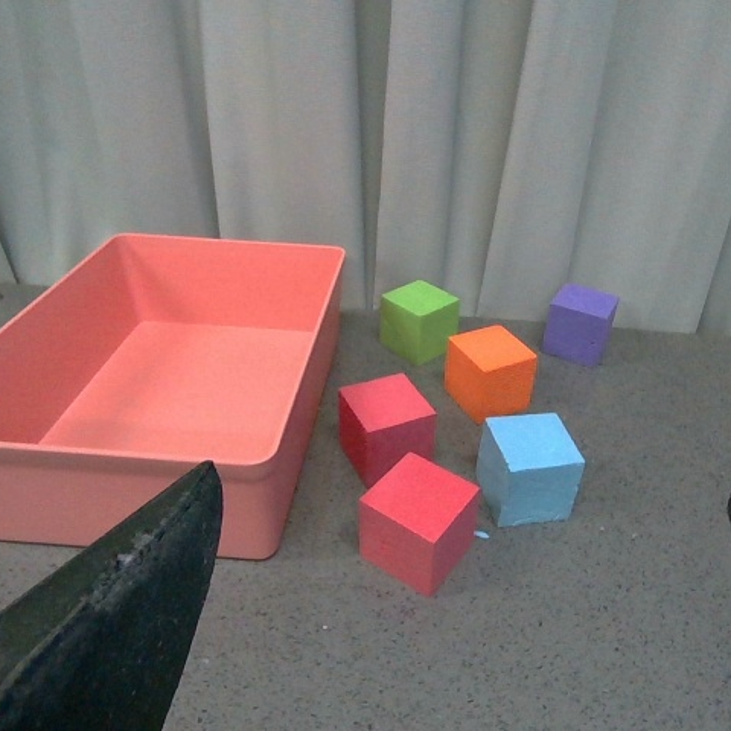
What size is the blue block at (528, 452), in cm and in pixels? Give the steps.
Physical span ~ 8.2 cm
Endpoints: (524, 414), (536, 521)
Span in pixels = sqrt((536 - 524)**2 + (521 - 414)**2) = 108 px
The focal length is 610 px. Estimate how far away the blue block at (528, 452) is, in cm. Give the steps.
Depth = focal length * physical span / span in pixels = 610 * 8.2 / 108 = 46.3 cm
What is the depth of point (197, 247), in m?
0.635
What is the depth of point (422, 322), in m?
0.614
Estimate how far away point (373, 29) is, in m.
0.590
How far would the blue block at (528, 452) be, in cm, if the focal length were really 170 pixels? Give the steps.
Depth = focal length * physical span / span in pixels = 170 * 8.2 / 108 = 12.9 cm
